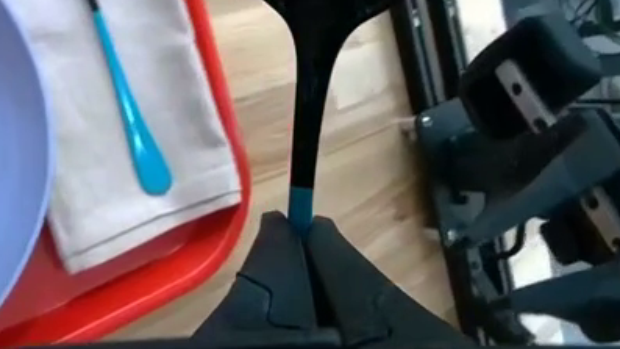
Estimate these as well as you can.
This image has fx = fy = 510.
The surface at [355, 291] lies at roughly 7.4 cm from the camera.
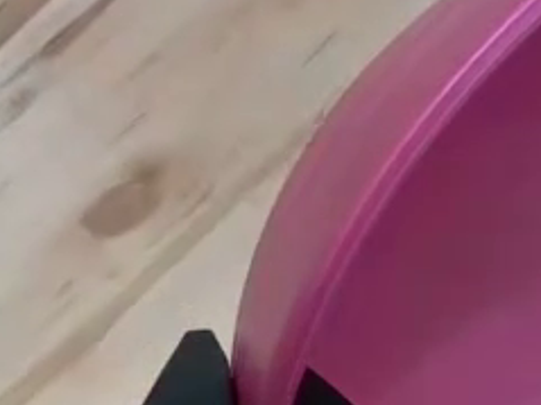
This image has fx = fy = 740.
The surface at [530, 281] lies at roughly 13.9 cm from the camera.
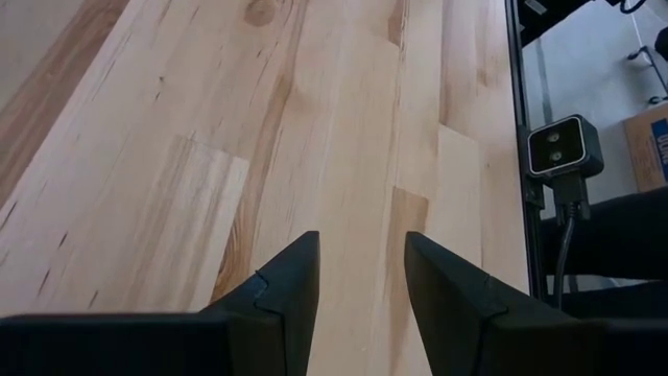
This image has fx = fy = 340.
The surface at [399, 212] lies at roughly 22.9 cm from the camera.
